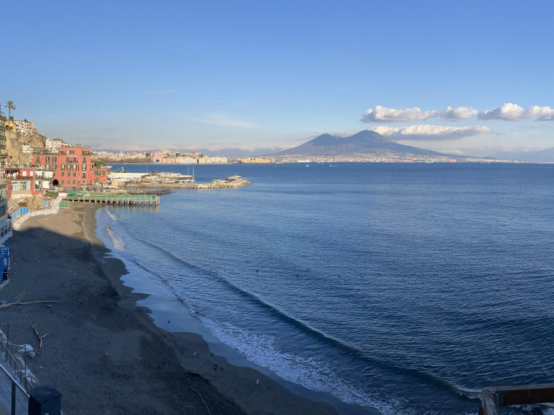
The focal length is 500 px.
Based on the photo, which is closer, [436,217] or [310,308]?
[310,308]

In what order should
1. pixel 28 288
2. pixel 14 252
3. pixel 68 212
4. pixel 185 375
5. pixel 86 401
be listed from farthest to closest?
1. pixel 68 212
2. pixel 14 252
3. pixel 28 288
4. pixel 185 375
5. pixel 86 401

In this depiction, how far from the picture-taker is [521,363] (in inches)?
891

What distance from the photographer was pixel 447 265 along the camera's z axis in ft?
138

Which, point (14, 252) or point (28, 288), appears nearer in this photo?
point (28, 288)

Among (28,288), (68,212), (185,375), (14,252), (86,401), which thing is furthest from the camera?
(68,212)

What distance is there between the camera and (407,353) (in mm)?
23810

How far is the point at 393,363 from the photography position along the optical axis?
22.6 m

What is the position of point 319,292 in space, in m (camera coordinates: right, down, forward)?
(2.82, 5.72, 34.20)

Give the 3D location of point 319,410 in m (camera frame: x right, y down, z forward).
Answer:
(1.51, 7.36, 18.39)

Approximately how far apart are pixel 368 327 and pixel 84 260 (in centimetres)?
2438

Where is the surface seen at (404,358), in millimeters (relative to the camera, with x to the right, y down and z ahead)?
(5750, 6835, 23199)

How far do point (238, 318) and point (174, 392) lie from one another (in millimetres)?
10258

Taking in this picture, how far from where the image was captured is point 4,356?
598 inches

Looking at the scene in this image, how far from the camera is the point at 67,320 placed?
24.3 metres

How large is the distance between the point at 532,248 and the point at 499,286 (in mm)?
17113

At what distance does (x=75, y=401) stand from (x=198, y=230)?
155ft

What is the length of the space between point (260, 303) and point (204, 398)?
44.3 feet

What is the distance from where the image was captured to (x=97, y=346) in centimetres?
2184

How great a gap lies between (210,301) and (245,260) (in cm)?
1279

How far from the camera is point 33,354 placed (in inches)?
759

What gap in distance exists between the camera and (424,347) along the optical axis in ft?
80.2

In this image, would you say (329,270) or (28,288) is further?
(329,270)
